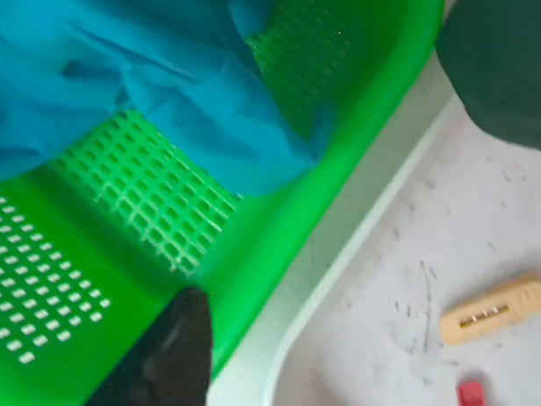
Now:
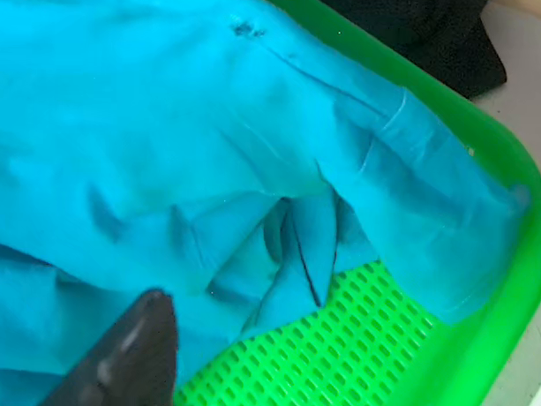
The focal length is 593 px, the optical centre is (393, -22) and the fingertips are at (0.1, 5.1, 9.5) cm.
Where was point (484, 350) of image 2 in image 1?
[370, 107]
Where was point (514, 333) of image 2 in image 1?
[400, 91]
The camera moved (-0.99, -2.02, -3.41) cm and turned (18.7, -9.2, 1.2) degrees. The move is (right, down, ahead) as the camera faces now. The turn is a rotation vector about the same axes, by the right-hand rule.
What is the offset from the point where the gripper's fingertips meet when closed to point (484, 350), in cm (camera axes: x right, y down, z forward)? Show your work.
In image 1: (370, 107)
Lens distortion: small, but non-square pixels can throw off triangulation
Depth ≈ 27.6 cm
Right of the camera ≈ 4.3 cm
Down from the camera ≈ 16.2 cm
Offset = (right, down, depth) - fingertips = (4.3, 16.2, 27.6) - (0.1, 5.1, 9.5) = (4.2, 11.1, 18.1) cm
Between the fingers? no
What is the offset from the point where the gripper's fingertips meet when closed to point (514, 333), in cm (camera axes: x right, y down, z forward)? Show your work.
In image 1: (400, 91)
Lens distortion: small, but non-square pixels can throw off triangulation
Depth ≈ 28.0 cm
Right of the camera ≈ 5.8 cm
Down from the camera ≈ 15.6 cm
Offset = (right, down, depth) - fingertips = (5.8, 15.6, 28.0) - (0.1, 5.1, 9.5) = (5.7, 10.5, 18.5) cm
Between the fingers? no
